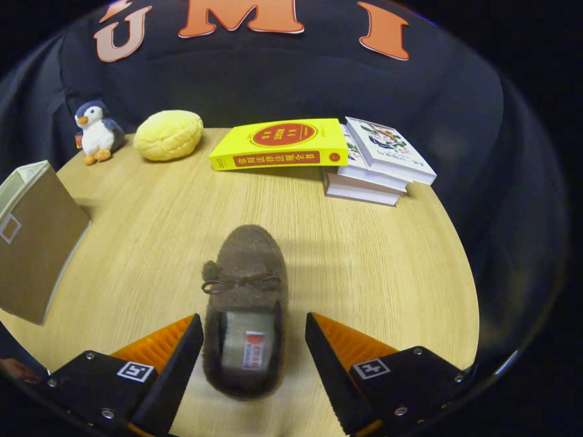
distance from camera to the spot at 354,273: 29 cm
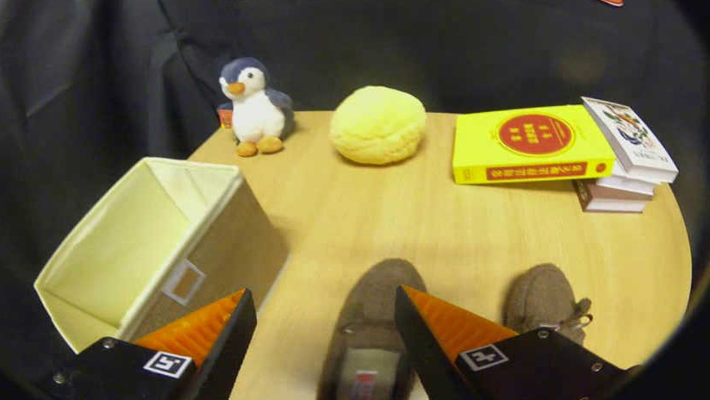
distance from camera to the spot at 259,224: 30 cm
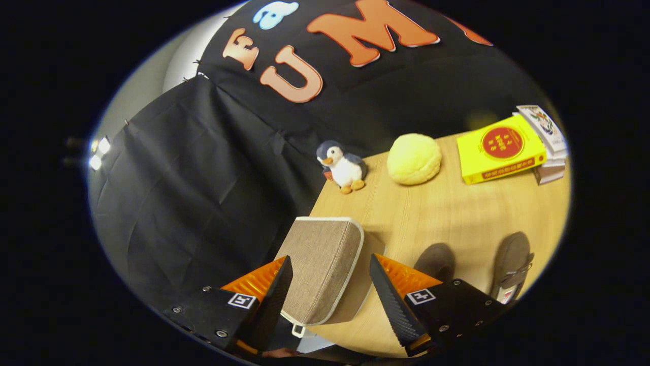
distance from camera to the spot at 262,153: 96 cm
